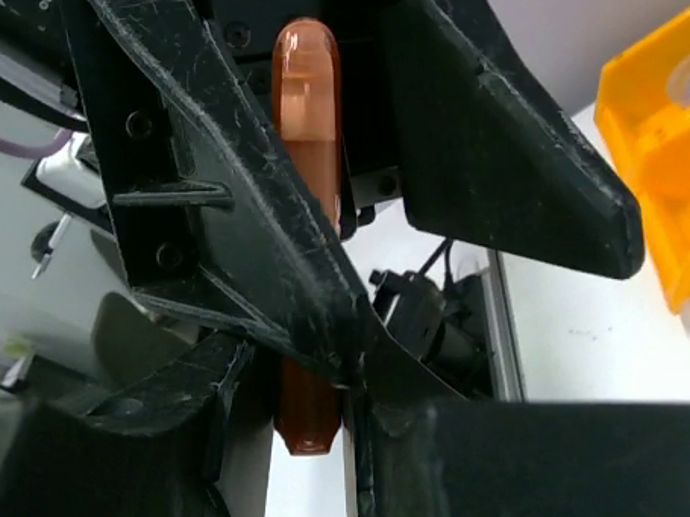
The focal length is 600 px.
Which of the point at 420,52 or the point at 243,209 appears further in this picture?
the point at 420,52

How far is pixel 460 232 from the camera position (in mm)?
127

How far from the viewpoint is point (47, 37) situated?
0.624 ft

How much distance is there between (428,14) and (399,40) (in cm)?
1.4

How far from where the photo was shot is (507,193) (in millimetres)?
108

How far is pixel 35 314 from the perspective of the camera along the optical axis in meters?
2.58

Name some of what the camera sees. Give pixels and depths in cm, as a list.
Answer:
- tray (639, 102): 57.0 cm

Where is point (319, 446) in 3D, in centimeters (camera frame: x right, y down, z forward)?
(-0.5, 3.6, 11.6)

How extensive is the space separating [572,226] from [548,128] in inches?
0.66

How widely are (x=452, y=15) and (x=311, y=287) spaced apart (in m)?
0.07

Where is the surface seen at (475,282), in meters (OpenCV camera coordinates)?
(0.141, 0.026, 0.651)

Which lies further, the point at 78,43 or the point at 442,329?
the point at 442,329

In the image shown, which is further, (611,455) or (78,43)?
(78,43)

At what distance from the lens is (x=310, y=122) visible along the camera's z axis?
119 mm

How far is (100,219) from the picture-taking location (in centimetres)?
48.2

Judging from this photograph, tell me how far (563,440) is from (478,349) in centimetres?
57.6

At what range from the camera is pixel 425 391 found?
8.3 cm

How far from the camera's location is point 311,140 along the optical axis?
0.12 meters
